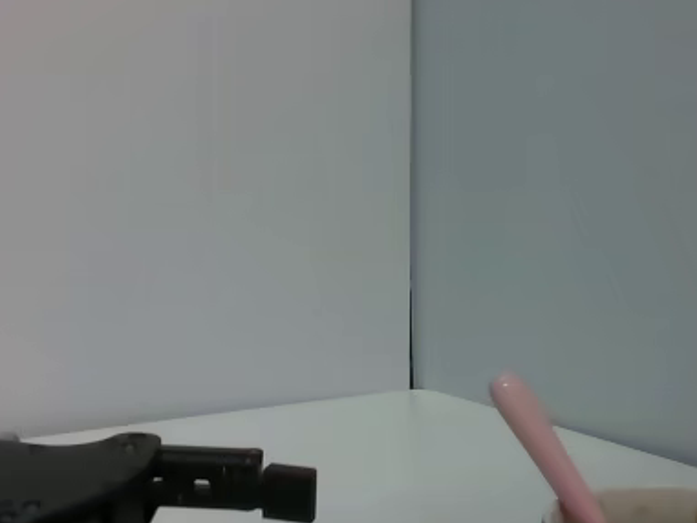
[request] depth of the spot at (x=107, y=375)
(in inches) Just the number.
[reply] 35.4
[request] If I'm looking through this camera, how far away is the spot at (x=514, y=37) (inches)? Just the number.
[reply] 34.4
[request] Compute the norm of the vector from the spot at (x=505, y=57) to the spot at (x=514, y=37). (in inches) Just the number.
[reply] 0.7
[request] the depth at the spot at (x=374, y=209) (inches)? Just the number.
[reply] 38.8
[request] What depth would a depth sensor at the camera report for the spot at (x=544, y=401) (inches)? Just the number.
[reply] 34.1
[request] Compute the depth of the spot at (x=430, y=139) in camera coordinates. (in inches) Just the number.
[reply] 38.3
